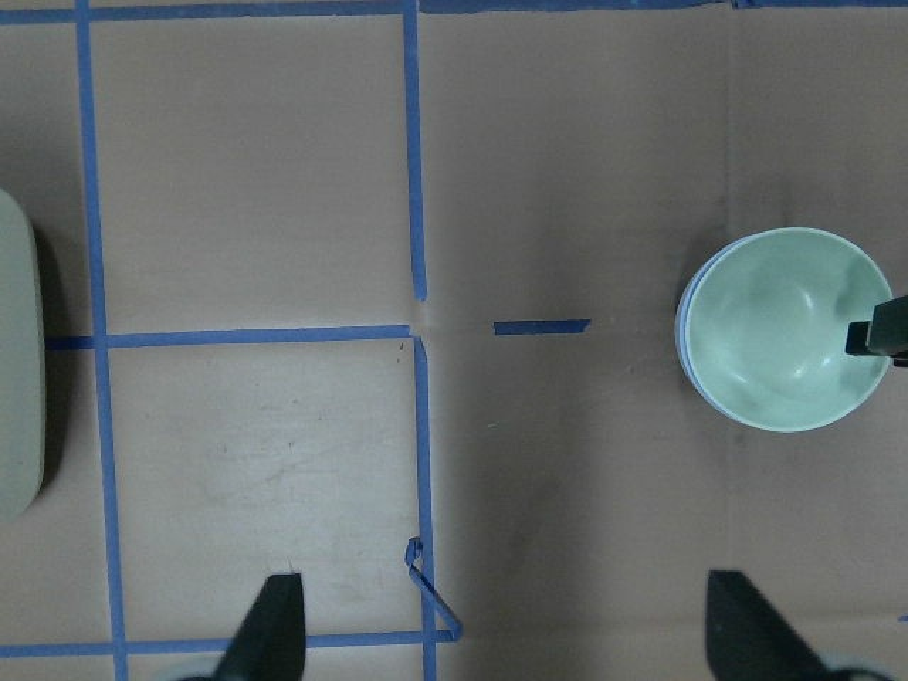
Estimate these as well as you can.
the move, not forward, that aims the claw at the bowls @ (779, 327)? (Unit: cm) right 22.0, up 3.3
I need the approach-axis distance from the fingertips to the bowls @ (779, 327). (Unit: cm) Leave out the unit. 32.8
